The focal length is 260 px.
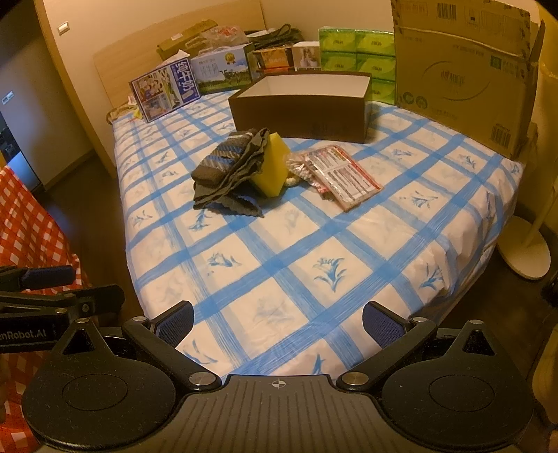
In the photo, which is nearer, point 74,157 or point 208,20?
point 208,20

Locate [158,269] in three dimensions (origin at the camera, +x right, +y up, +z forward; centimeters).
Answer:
(-20.3, -4.9, 41.1)

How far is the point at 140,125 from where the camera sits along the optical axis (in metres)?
0.99

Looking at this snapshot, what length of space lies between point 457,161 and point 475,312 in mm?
588

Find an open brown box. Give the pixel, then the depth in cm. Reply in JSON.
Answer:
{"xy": [300, 105], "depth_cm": 53.8}

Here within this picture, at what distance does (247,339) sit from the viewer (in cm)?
31.1

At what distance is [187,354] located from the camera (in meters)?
0.31

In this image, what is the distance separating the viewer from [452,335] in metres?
0.07

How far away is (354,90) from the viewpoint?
2.179ft

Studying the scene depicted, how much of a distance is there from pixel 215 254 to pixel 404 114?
0.65 metres

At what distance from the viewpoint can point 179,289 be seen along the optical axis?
0.38 metres

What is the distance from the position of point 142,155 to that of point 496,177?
38.97 inches

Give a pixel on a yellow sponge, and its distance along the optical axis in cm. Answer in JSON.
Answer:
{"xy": [270, 164], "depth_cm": 45.1}

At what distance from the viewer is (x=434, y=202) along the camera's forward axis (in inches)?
15.75

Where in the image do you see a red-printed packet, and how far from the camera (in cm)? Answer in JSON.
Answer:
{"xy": [345, 178], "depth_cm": 45.5}

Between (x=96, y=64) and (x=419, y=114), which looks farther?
(x=96, y=64)

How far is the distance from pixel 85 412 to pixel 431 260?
39.8 centimetres

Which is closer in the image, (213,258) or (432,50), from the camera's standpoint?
(213,258)

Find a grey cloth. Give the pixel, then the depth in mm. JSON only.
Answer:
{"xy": [227, 181], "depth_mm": 462}

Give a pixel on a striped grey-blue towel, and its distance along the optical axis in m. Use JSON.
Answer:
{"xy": [223, 157], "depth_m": 0.486}

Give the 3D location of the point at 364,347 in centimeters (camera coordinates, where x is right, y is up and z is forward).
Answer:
(10.3, -12.8, 28.3)

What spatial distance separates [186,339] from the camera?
0.32 meters
